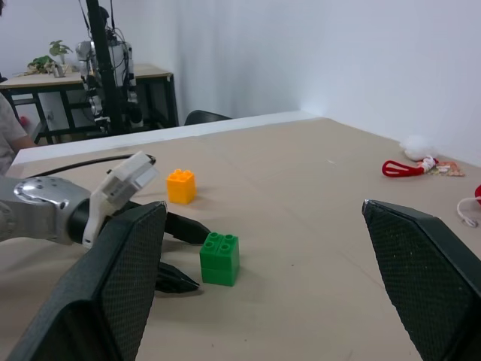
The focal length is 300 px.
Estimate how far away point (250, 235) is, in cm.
35.2
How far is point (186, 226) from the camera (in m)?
0.33
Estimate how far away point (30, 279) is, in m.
0.29
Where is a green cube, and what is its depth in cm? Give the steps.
Position in the image: (219, 259)
Edges: (219, 234), (219, 284)
Size in the image = 284 - 234 = 50 px
True size ≈ 4.7 cm
Depth = focal length · true size / size in the image = 300 · 4.7 / 50 = 28.2 cm
